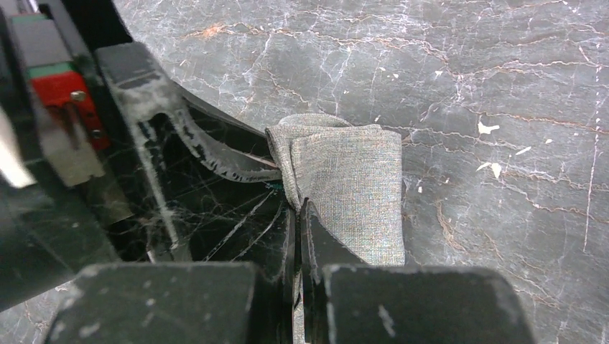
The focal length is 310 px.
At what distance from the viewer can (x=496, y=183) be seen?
173mm

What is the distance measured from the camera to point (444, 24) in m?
0.20

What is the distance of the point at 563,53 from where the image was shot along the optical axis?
6.94 inches

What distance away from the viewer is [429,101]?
0.640 ft

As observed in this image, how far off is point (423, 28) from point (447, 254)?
14.7 centimetres

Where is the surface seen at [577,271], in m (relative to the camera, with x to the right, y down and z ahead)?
(0.136, 0.049, 0.152)

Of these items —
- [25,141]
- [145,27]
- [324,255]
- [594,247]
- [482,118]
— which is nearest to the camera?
[25,141]

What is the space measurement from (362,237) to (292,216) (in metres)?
0.07

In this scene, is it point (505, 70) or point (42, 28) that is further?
point (505, 70)

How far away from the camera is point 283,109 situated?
0.23 m

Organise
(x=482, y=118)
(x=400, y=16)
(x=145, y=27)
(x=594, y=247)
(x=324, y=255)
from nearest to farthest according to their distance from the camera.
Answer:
(x=324, y=255), (x=594, y=247), (x=482, y=118), (x=400, y=16), (x=145, y=27)

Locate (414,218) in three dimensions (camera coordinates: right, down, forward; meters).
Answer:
(0.066, 0.027, 0.183)

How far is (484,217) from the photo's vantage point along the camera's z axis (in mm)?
171

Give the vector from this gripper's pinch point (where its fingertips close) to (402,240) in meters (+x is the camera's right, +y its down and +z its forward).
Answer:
(0.057, 0.021, 0.023)

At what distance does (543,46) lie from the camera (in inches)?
7.11

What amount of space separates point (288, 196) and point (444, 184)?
0.323 ft

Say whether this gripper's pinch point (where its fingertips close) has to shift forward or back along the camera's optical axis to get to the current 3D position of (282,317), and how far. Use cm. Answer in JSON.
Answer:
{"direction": "back", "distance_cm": 9.3}

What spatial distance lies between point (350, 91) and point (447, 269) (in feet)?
0.64

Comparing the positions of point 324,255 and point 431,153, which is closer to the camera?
point 324,255

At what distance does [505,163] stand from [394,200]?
0.217 feet

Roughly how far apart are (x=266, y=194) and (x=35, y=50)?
89 mm

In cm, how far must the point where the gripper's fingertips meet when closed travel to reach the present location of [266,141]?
3.6

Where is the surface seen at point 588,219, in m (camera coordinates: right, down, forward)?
(0.144, 0.024, 0.155)

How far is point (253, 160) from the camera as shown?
0.13m

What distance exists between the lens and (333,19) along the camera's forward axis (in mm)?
233

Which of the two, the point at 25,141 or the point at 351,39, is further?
the point at 351,39

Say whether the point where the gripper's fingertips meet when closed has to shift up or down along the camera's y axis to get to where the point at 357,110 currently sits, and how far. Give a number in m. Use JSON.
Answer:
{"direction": "up", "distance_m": 0.059}
